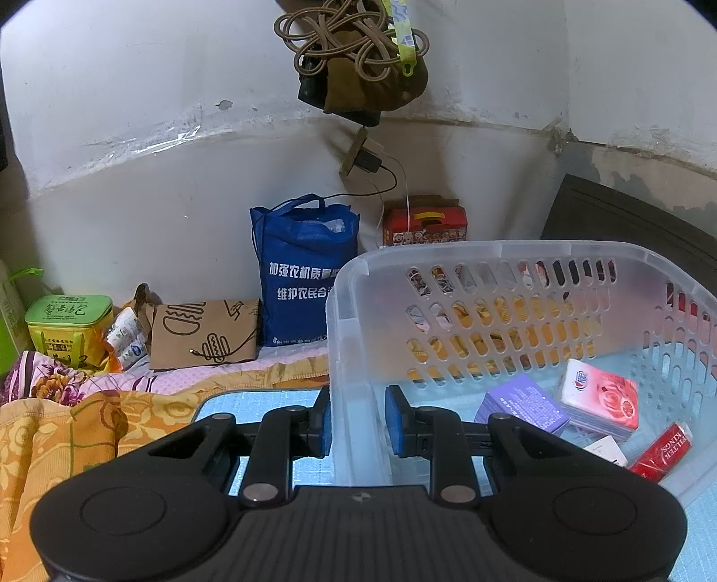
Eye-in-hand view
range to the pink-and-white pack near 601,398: 191 millimetres.
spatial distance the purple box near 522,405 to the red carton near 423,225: 791 millimetres.
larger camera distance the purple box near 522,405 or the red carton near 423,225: The red carton.
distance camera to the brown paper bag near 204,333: 789 millimetres.
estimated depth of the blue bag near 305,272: 750 millimetres.
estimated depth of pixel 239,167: 705 millimetres.
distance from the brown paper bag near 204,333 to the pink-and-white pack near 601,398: 828 millimetres.
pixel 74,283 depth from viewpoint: 675 millimetres.
